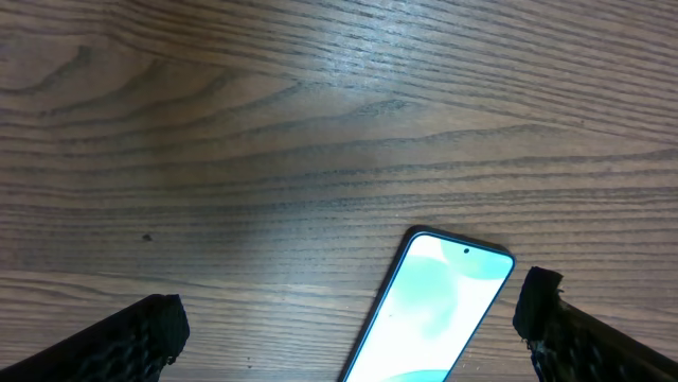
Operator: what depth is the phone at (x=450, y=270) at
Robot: about 21.2 centimeters
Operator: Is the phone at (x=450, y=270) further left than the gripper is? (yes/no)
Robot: no
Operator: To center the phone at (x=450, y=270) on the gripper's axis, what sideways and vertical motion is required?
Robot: right by 6.9 centimeters / down by 6.4 centimeters
